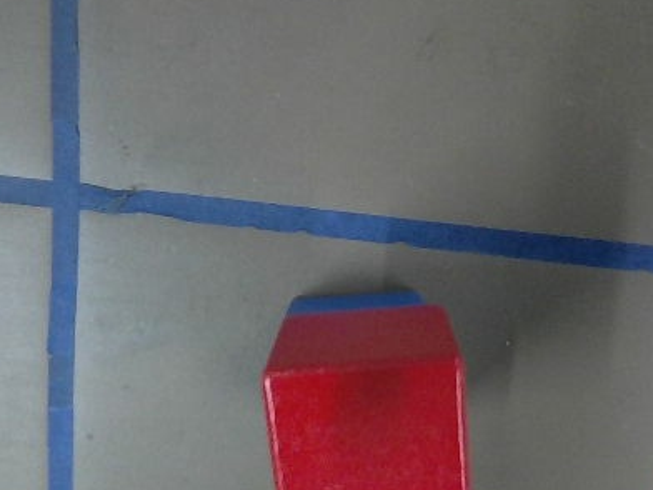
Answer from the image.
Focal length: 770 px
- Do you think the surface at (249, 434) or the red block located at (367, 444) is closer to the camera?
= red block located at (367, 444)
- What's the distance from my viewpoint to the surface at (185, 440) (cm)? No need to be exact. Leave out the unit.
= 30
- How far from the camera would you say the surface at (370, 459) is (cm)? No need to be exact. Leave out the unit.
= 19
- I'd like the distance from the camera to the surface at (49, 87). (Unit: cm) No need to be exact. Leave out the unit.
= 27
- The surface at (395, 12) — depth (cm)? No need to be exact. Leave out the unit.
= 26
